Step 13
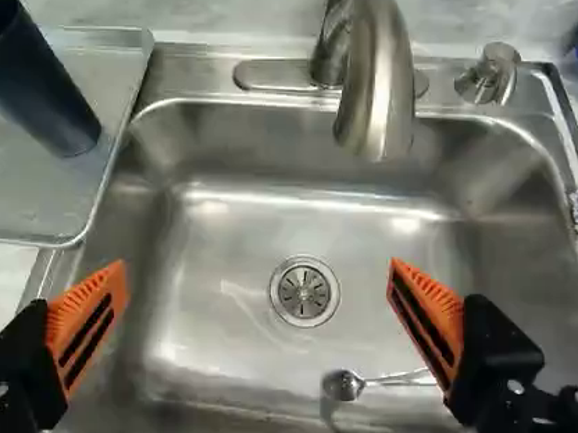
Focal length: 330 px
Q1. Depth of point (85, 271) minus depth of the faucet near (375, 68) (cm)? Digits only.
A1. 15.4

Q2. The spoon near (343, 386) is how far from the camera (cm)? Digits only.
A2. 51.5

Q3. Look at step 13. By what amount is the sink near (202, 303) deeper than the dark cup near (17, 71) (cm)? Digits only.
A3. 28.0

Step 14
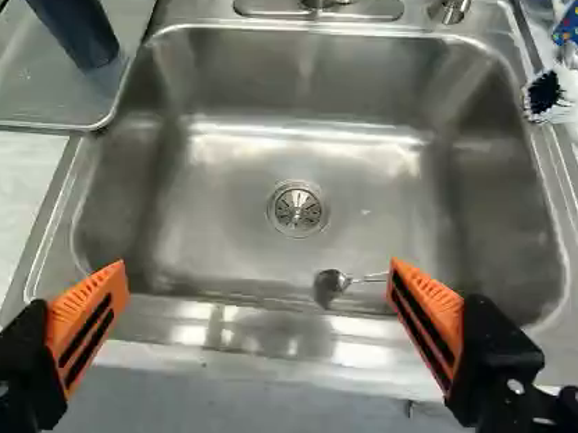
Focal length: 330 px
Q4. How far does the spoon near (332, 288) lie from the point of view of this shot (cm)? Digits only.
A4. 56.1

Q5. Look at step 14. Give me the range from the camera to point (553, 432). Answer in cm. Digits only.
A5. 11.6

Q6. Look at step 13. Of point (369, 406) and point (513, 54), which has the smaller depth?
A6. point (513, 54)

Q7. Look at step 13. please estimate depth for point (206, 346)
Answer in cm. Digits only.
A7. 52.0

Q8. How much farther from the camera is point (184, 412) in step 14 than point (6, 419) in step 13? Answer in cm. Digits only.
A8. 95.1

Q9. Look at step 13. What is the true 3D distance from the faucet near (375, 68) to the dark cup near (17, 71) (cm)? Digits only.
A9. 30.1

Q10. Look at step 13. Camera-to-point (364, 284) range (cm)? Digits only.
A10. 57.7

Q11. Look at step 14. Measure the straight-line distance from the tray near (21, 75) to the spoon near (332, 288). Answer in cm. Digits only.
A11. 57.0

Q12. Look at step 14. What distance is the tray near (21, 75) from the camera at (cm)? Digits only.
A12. 42.7

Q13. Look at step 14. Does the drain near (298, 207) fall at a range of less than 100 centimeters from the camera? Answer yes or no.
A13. yes

